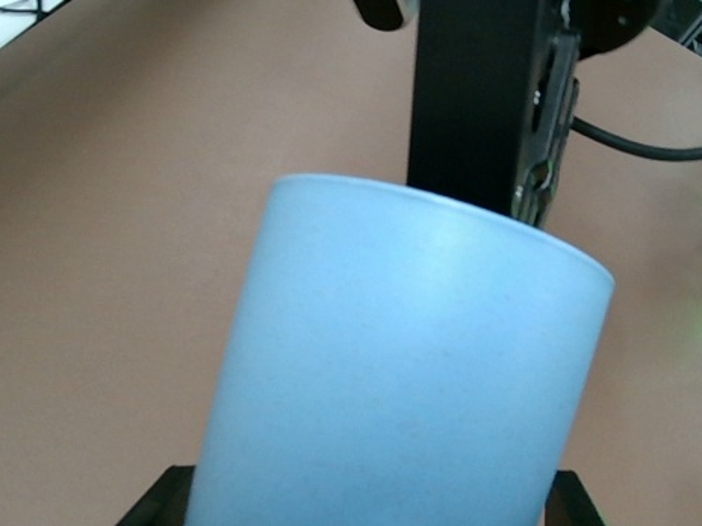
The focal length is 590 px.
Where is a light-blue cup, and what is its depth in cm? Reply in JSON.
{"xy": [412, 342], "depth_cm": 10.8}
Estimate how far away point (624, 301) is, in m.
0.750
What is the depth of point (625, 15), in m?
0.190
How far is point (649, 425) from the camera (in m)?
0.647
